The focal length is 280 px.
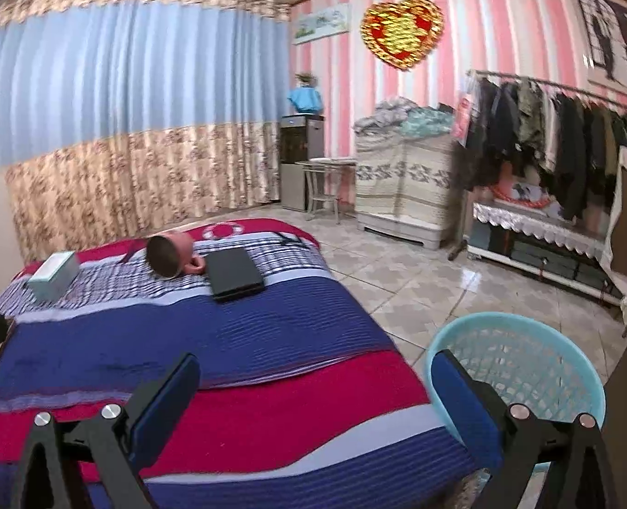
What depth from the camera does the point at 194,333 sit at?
0.301 m

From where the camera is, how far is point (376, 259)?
1758 millimetres

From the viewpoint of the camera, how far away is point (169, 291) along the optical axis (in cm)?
39.1

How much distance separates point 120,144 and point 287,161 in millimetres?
1711

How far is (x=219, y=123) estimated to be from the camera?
245.6 cm

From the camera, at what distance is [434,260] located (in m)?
1.757

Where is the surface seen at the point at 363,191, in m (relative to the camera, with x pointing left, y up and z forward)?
(-0.389, 0.500, 2.175)

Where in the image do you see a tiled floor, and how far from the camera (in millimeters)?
(428, 280), 1506 millimeters

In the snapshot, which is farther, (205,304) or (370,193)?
(370,193)

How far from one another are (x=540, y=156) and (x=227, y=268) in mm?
1829

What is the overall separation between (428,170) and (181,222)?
7.186 ft

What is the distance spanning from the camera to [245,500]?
13.4cm

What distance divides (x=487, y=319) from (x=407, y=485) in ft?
0.886

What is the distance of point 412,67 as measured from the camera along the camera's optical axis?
197.4cm

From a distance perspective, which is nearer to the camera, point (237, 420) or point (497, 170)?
point (237, 420)

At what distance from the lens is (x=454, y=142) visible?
1607mm

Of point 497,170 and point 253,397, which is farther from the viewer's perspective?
point 497,170

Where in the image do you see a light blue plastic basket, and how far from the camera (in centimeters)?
(525, 363), 31.7 centimeters

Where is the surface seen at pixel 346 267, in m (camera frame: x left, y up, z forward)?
(-0.194, -0.074, 1.661)

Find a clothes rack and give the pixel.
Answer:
(566, 133)
